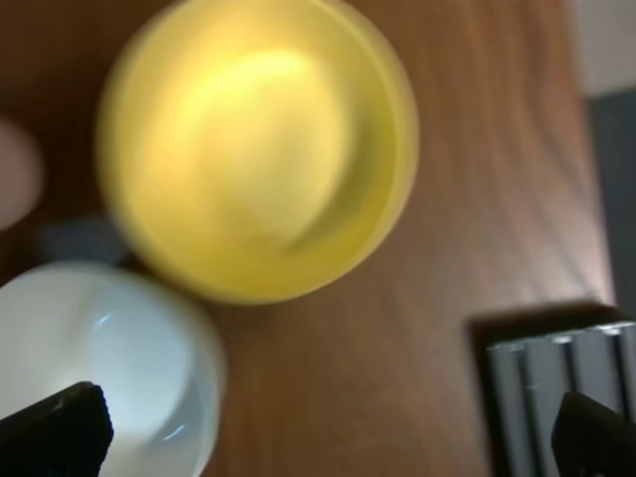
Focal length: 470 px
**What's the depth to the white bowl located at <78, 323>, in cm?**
Relative to the camera, the white bowl located at <78, 323> sits at a depth of 23.8 cm.

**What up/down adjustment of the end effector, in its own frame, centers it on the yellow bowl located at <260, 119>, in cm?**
For the arm to point straight at the yellow bowl located at <260, 119>, its up/down shift in the gripper's frame is 4.0 cm up.

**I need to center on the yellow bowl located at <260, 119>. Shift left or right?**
Relative to the end effector, the yellow bowl located at <260, 119> falls on the left.

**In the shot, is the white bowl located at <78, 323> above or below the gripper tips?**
In the shot, the white bowl located at <78, 323> is above the gripper tips.

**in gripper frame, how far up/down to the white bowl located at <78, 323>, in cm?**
The gripper's vertical error to the white bowl located at <78, 323>, expressed in its own frame, is 5.9 cm down.

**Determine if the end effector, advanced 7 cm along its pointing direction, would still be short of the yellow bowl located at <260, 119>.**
yes

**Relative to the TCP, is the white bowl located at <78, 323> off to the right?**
no

